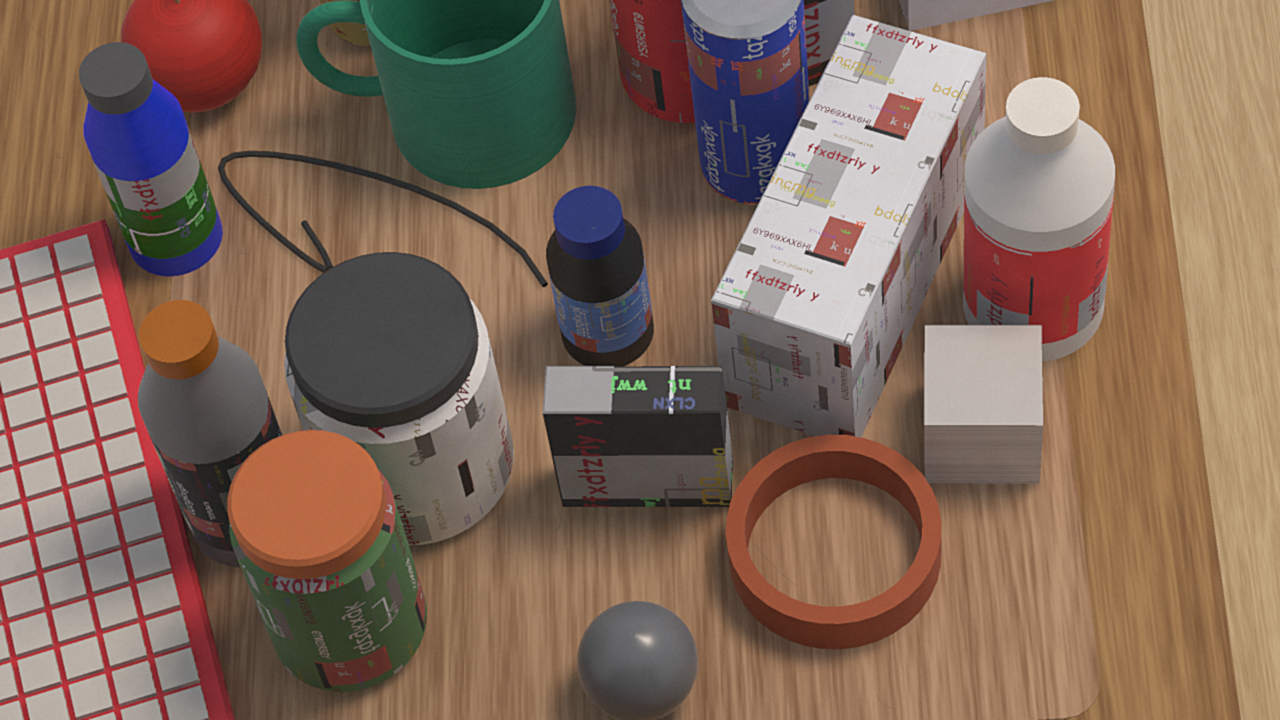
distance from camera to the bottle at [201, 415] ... 1.25 meters.
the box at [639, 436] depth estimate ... 1.29 meters.
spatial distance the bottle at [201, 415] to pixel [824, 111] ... 0.31 meters.
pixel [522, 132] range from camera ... 1.42 meters.
